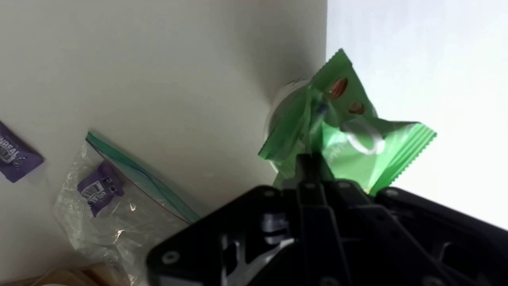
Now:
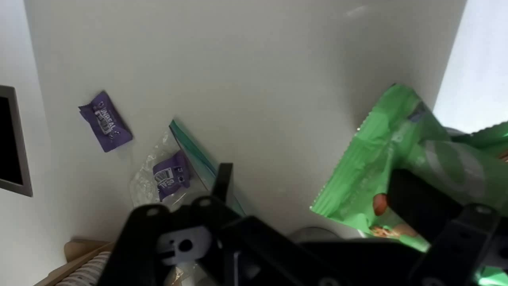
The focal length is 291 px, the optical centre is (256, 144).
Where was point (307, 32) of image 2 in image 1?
[209, 28]
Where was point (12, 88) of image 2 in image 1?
out of view
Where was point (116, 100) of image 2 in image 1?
[11, 124]
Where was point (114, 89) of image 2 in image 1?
[6, 112]
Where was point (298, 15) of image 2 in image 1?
[197, 13]
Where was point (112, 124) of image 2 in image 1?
[14, 151]
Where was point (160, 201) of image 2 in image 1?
[94, 217]
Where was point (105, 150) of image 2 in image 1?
[13, 180]
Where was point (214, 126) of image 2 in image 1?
[136, 129]
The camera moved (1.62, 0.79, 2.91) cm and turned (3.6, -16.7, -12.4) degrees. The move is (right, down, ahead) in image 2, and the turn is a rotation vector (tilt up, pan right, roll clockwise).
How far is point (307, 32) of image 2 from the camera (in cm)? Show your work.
Match in image 1: (209, 28)
Lens distortion: small
Without the rotation = (209, 28) rotated by (-3.6, 16.7, 12.4) degrees = (318, 50)
Disparity in y = 50 - 32 = 18 px
Pixels from centre = 50 - 144 = -94 px
Depth = (focal length × move down - pixels from centre × move ahead) / disparity = (291 × 0.79 - (-94) × 2.91) / 18 = (229.89 - (-273.54)) / 18 = 503.43 / 18 = 28.0 cm
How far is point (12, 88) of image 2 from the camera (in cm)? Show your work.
Match in image 1: out of view, so can't triangulate
Depth by eye ≈ 44.9 cm
